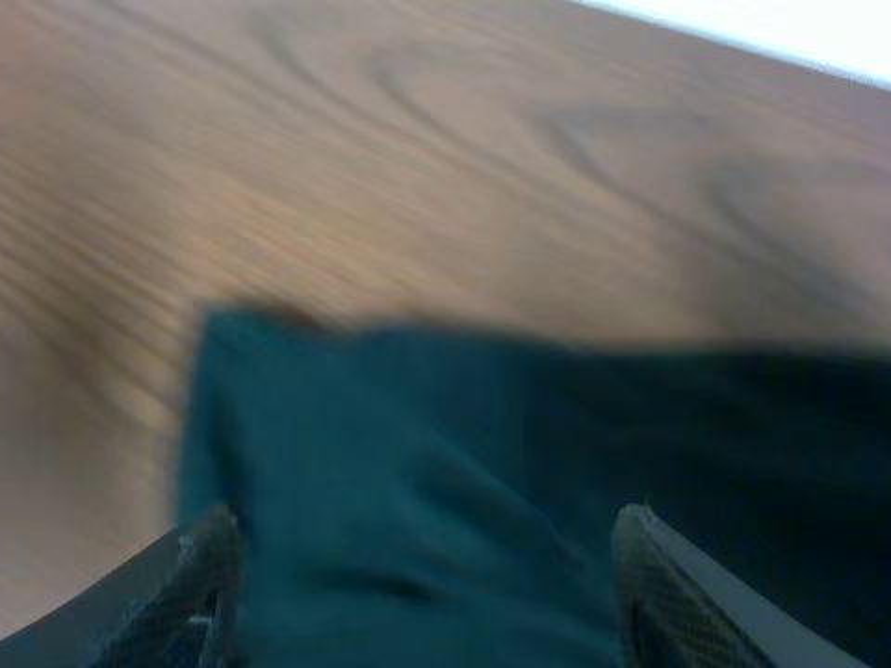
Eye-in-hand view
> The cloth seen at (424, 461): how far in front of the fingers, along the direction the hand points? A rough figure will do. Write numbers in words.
Six inches.
